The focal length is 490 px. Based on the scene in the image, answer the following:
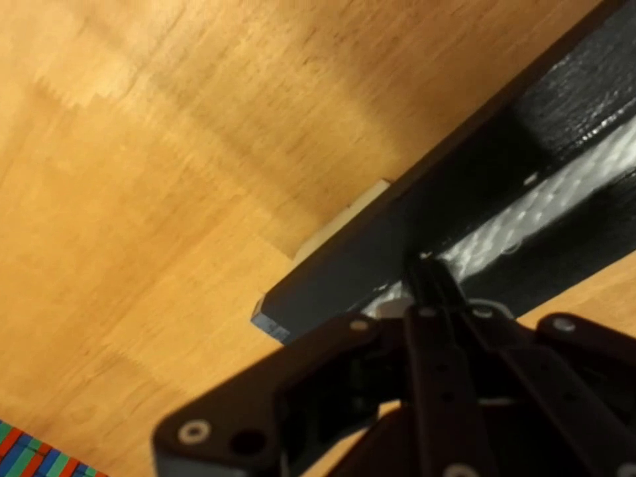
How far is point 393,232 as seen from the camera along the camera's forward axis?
16.3cm

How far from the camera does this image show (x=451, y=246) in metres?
0.162

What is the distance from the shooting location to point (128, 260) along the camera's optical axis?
0.268 meters

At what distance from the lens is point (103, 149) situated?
0.230m

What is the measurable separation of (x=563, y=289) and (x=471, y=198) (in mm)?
49

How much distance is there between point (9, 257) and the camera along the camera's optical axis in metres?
0.280

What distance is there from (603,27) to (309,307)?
129 mm

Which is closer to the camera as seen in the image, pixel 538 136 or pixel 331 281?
pixel 538 136

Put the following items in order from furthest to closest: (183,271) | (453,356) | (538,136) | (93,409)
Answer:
1. (93,409)
2. (183,271)
3. (538,136)
4. (453,356)

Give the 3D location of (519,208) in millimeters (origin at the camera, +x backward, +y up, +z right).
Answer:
(-150, 10, 63)

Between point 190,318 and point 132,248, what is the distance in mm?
54

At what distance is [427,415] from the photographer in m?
0.080

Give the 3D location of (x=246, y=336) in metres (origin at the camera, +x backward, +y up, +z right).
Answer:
(-0.288, -0.058, -0.042)

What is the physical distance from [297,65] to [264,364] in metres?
0.131

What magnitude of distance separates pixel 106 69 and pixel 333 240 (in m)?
0.121

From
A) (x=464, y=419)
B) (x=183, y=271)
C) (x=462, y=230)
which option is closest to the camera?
(x=464, y=419)

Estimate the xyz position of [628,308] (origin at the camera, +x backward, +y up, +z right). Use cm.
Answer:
(-23.3, -3.5, 15.3)

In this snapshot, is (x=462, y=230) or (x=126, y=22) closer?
(x=462, y=230)

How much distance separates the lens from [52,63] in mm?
210

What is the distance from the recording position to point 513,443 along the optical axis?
0.084 m

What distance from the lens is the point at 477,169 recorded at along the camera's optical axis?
146 millimetres

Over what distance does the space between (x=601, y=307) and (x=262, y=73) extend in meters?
0.195

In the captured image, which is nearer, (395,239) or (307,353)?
(307,353)
